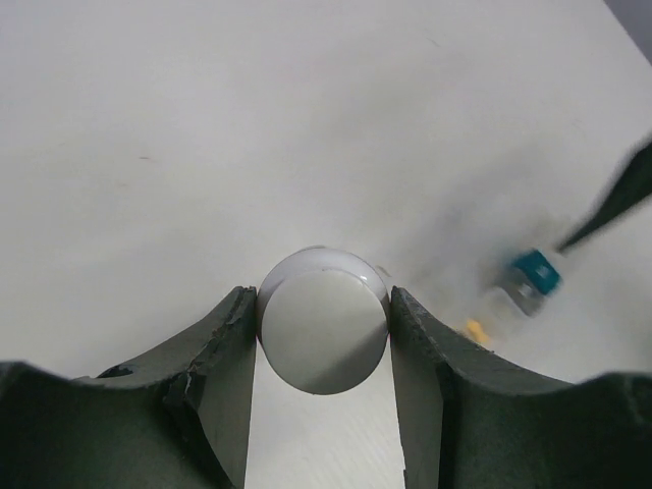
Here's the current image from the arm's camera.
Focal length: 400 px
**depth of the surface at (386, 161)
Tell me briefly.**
0.373 m.

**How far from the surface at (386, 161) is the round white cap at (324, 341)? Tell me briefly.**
Roughly 0.279 m.

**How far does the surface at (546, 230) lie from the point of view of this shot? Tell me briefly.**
Looks like 0.401 m.

